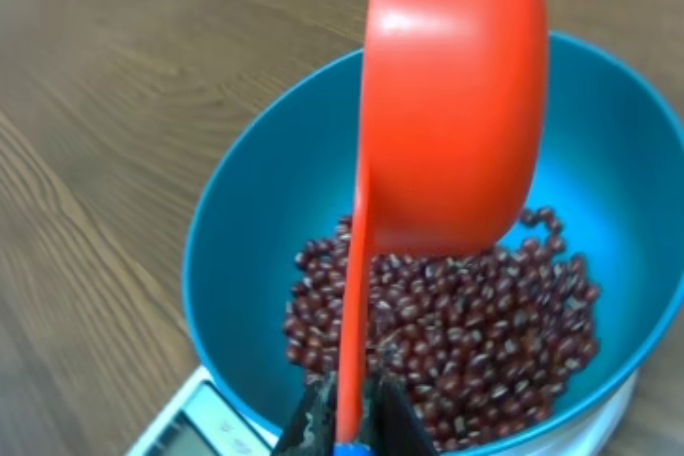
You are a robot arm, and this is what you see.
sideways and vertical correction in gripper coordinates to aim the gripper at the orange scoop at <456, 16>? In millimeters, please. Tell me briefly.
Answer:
It's 14 millimeters to the right and 56 millimeters up.
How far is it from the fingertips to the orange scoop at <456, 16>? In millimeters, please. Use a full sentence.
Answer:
The orange scoop at <456, 16> lies roughly 64 millimeters from the fingertips.
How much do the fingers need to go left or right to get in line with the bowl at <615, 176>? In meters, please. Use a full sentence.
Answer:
With respect to the gripper tips, the lateral displacement of the bowl at <615, 176> is 0.089 meters to the right.
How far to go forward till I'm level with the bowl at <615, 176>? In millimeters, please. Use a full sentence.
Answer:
The approach-axis offset between the TCP and the bowl at <615, 176> is 135 millimeters.
